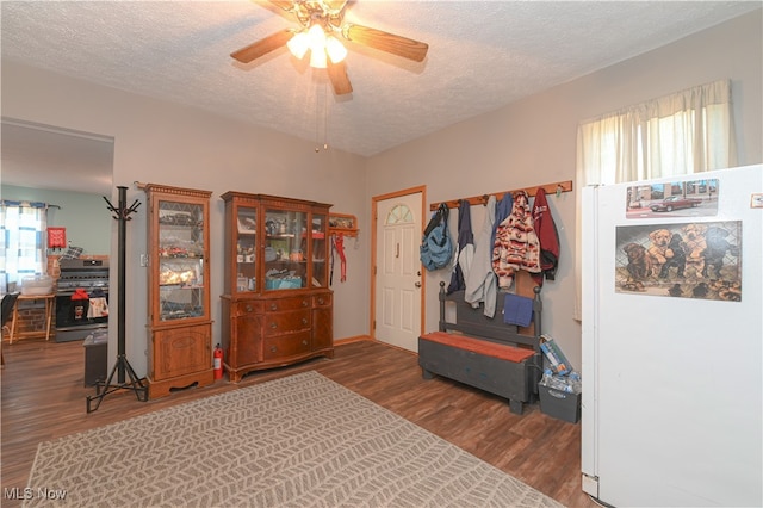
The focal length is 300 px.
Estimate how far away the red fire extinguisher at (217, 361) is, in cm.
325.8
